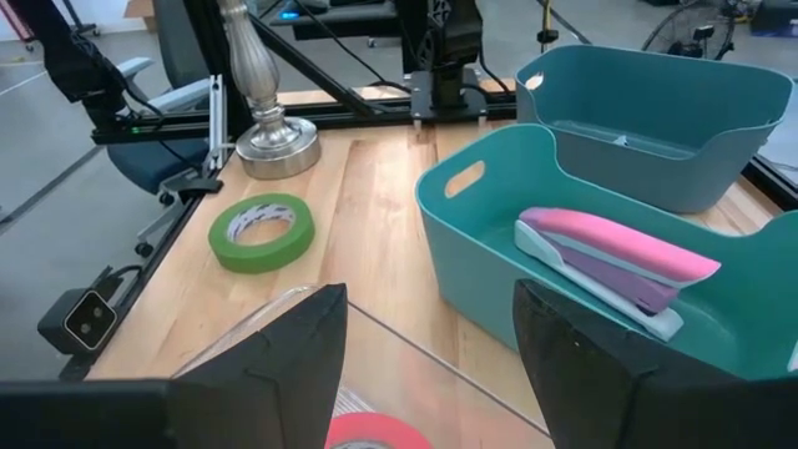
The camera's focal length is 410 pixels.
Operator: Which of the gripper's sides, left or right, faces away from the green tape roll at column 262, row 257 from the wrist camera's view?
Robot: right
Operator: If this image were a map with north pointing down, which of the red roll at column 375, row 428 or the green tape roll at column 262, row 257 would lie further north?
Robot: the red roll
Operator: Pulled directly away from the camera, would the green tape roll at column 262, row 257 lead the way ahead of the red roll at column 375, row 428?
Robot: yes
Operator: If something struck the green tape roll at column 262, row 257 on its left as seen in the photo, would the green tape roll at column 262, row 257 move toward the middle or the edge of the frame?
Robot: the middle
